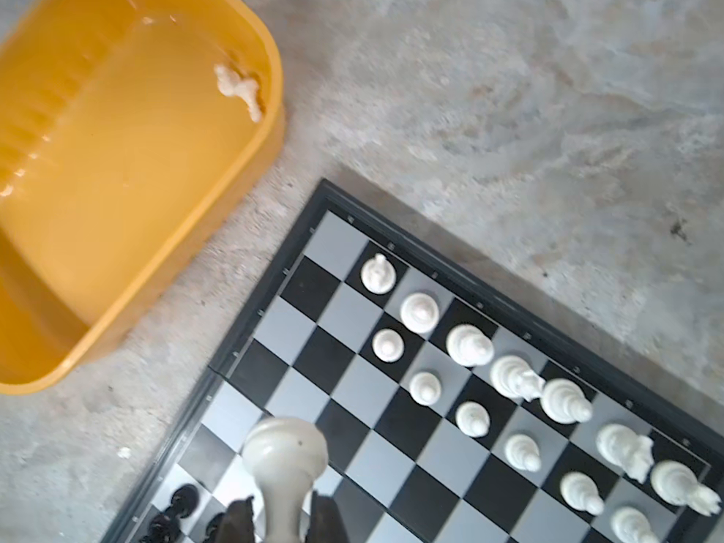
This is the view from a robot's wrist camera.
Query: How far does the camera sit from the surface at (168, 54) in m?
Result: 0.318
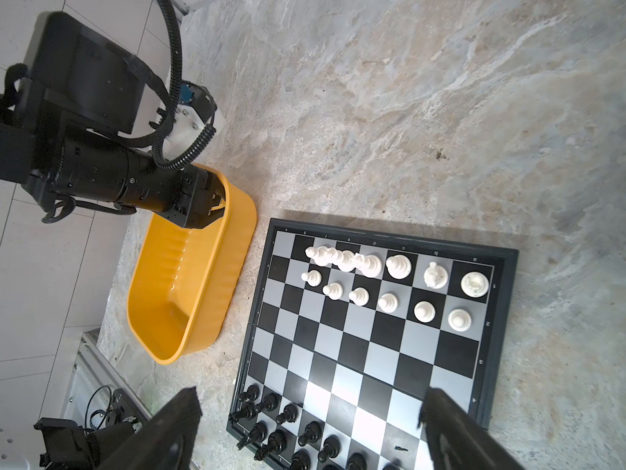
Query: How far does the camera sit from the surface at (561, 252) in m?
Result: 0.203
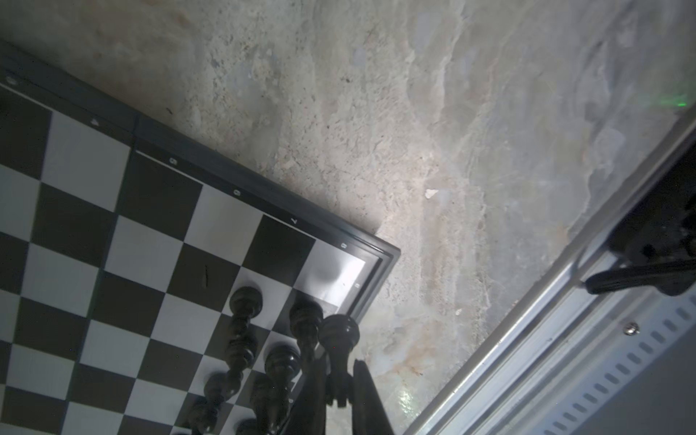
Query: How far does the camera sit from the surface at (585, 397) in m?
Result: 0.200
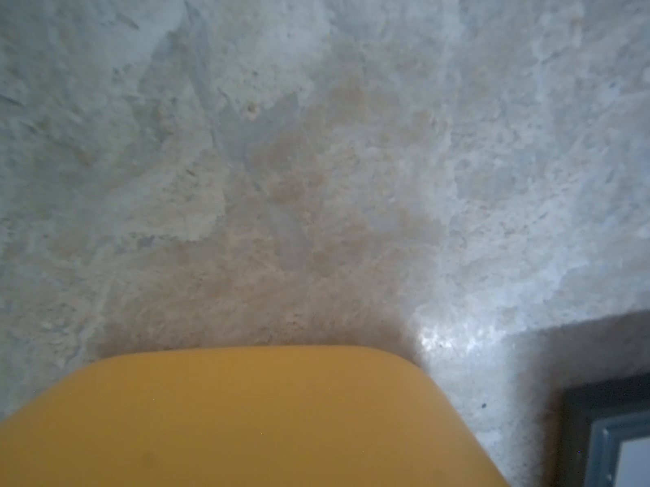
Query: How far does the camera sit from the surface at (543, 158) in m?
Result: 0.082
